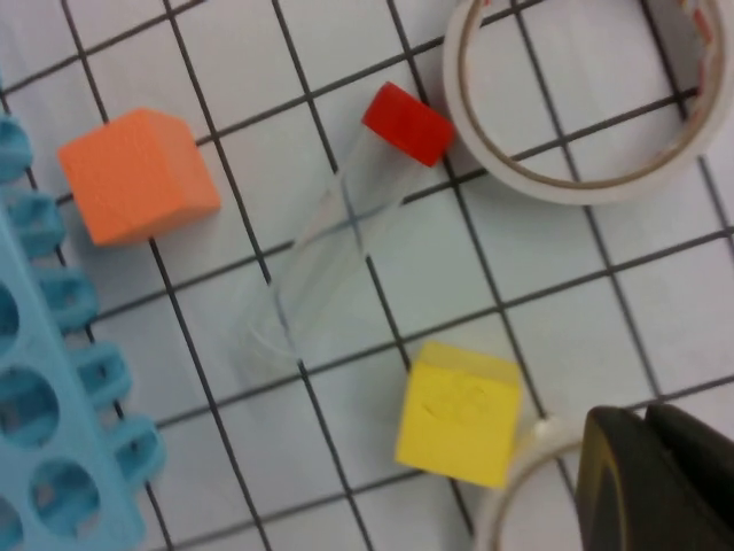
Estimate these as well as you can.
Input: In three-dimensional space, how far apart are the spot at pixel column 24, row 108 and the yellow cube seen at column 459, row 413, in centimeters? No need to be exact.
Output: ~22 cm.
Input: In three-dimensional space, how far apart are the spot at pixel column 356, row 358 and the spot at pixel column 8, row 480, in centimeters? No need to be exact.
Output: ~13 cm.
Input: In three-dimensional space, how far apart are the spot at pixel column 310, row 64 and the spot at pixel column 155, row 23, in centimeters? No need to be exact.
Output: ~7 cm.
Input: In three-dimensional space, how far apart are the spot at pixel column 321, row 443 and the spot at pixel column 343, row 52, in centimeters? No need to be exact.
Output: ~15 cm.
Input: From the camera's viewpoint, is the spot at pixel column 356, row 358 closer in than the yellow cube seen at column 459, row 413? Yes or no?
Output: No.
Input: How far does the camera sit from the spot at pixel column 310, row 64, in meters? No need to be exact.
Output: ~0.26 m.
